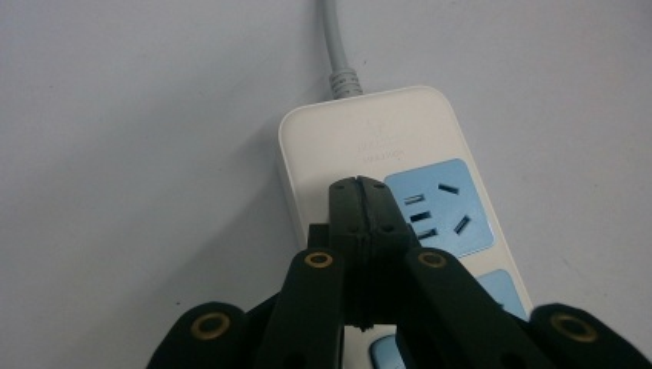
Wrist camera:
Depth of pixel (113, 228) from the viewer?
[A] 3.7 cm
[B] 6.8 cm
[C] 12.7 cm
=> [C] 12.7 cm
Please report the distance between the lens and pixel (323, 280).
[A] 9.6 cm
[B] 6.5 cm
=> [B] 6.5 cm
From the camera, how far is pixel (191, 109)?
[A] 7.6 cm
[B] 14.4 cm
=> [B] 14.4 cm
